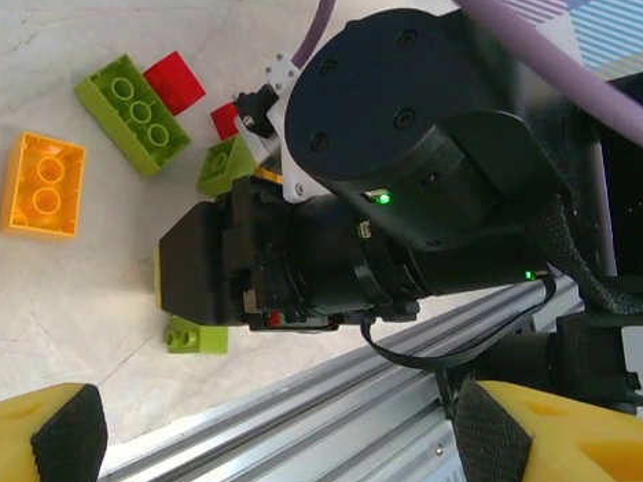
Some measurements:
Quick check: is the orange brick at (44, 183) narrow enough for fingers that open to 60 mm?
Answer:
Yes
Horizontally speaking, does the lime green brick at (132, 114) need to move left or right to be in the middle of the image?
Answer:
right
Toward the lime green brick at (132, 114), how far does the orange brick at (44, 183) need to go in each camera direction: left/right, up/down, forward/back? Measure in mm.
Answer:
right by 32, then up by 40, then forward by 41
